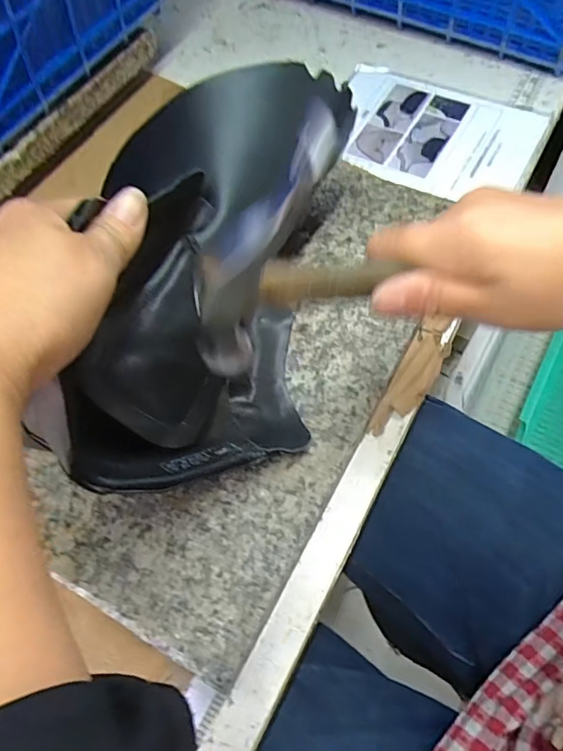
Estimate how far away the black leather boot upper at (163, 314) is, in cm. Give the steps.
Edges: (220, 73), (160, 489)
Real size ~ 27.2 cm
Apparent size = sqrt((220 - 160)**2 + (489 - 73)**2) = 420 px
Focal length ~ 520 px
Distance = focal length * real size / apparent size = 520 * 27.2 / 420 = 33.7 cm
